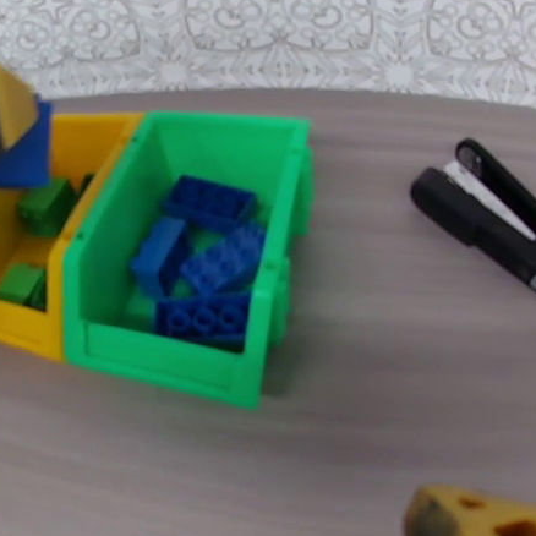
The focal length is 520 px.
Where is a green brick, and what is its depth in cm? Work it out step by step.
Pixel: (47, 206)
Edge pixels: (23, 222), (76, 196)
Apparent span = sqrt((76 - 23)**2 + (222 - 196)**2) = 59 px
Real span ~ 4.8 cm
Depth = focal length * real span / apparent span = 520 * 4.8 / 59 = 42.3 cm
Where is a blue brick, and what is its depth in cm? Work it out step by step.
Pixel: (213, 206)
Edge pixels: (167, 195), (251, 216)
Apparent span = sqrt((251 - 167)**2 + (216 - 195)**2) = 87 px
Real span ~ 6.5 cm
Depth = focal length * real span / apparent span = 520 * 6.5 / 87 = 38.9 cm
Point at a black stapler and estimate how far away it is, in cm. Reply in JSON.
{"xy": [475, 201], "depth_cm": 32.1}
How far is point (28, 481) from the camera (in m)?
0.290
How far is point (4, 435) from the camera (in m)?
0.313
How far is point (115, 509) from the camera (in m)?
0.271
